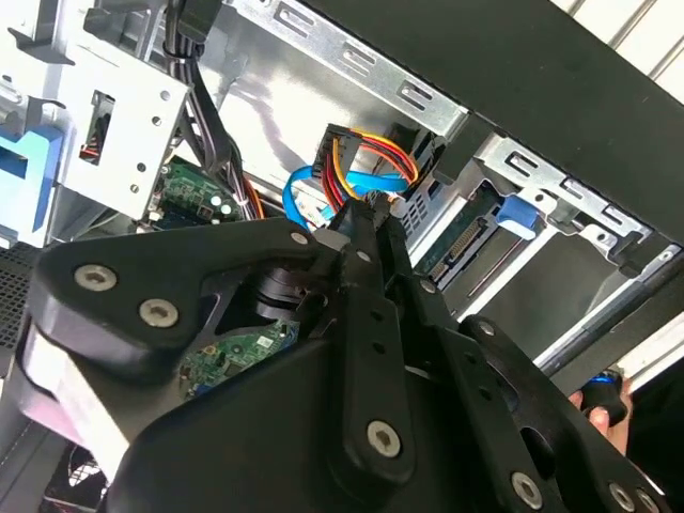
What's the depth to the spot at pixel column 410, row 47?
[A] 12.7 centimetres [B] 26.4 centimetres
A

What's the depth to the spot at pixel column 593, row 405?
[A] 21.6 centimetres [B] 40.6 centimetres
B

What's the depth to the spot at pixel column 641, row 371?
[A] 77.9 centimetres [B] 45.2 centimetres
B

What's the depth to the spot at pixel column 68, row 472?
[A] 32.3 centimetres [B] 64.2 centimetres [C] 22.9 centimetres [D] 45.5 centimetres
A

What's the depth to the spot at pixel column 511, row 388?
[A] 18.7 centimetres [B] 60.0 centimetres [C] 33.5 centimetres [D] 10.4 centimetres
D

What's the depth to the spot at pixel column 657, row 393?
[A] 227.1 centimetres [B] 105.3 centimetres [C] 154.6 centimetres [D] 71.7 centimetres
D

